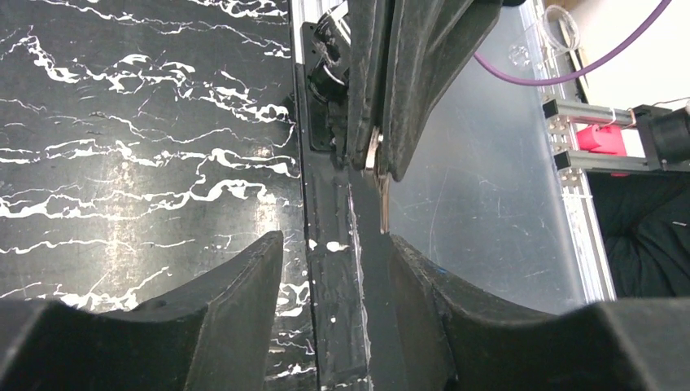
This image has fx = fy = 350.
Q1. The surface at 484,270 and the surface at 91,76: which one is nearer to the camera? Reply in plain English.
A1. Between the surface at 484,270 and the surface at 91,76, the lens is nearest to the surface at 91,76.

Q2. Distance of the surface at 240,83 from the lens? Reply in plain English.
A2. The camera sees the surface at 240,83 at a depth of 459mm.

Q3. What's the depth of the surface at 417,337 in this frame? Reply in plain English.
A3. The depth of the surface at 417,337 is 92mm.

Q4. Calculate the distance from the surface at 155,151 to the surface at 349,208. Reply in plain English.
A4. A straight line from the surface at 155,151 to the surface at 349,208 would be 246mm long.

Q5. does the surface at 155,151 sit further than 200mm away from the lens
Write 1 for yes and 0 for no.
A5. 1

